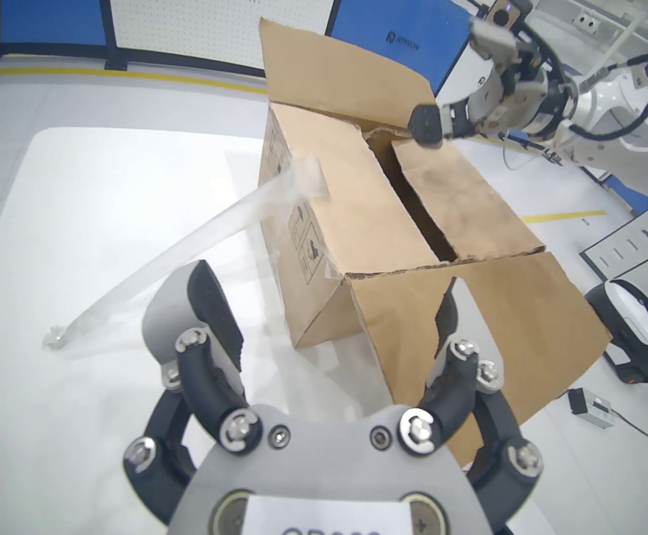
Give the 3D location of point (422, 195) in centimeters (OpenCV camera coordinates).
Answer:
(12.8, -9.9, 33.0)

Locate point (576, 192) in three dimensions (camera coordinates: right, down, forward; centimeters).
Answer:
(381.9, -116.9, 346.6)

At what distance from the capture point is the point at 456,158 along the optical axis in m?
0.366

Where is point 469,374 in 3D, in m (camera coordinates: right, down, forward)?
(0.043, 0.033, 0.073)

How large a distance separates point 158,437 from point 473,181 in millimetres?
421

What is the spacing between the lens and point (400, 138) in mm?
356

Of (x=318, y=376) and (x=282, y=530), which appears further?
(x=318, y=376)

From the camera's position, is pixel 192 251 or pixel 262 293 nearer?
pixel 192 251

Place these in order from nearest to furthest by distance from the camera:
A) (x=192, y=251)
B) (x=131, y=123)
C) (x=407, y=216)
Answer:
(x=192, y=251), (x=407, y=216), (x=131, y=123)

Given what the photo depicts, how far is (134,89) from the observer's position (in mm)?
1454

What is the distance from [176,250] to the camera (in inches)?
7.90

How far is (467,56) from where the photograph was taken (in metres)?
2.296

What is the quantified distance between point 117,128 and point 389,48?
2572 mm

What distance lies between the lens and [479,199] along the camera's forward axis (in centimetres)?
33.2

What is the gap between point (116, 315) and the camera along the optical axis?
24.1cm

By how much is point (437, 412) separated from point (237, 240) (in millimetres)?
330

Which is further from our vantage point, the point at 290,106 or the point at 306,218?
the point at 290,106

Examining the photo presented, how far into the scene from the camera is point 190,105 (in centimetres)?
154.3

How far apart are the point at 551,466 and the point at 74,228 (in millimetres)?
1656

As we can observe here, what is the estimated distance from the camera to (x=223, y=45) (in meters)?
1.676

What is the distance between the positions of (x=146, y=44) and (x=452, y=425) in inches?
98.89

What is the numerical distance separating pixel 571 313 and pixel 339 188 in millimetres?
269

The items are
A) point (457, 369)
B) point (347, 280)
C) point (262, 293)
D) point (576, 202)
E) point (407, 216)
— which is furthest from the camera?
point (576, 202)
